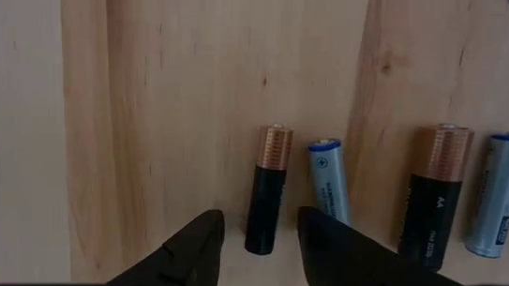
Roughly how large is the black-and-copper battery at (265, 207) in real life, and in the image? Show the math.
Real span ~ 4.4 cm
Opposite edges: (258, 254), (278, 123)
Apparent span = sqrt((278 - 258)**2 + (254 - 123)**2) = 133 px
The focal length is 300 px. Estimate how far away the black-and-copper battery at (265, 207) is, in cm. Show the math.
Distance = focal length * real span / apparent span = 300 * 4.4 / 133 = 9.9 cm
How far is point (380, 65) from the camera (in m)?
0.095
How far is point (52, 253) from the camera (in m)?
0.106
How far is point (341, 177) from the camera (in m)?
0.097
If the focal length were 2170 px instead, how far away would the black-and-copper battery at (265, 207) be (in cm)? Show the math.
Distance = focal length * real span / apparent span = 2170 * 4.4 / 133 = 71.8 cm
